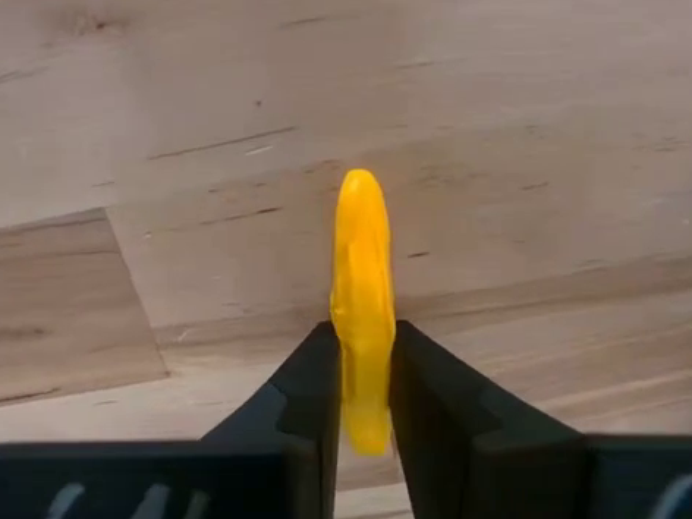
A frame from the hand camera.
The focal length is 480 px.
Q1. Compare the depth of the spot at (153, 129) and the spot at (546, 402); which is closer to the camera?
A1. spot at (153, 129)

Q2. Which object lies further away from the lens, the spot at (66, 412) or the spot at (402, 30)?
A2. spot at (66, 412)

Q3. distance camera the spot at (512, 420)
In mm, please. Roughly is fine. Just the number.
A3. 64

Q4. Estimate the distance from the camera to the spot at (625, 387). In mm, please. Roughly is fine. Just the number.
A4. 121

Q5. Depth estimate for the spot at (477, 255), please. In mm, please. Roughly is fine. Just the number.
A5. 107

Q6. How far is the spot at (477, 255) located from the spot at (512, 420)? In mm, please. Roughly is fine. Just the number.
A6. 49

